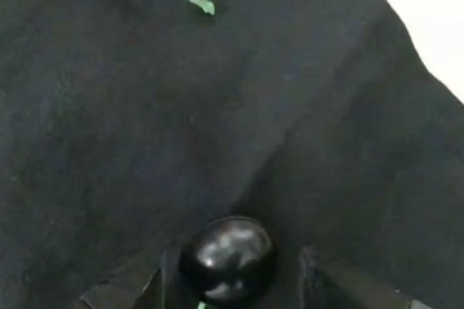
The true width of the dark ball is 0.9 inches.
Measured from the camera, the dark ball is 4.1 inches away.
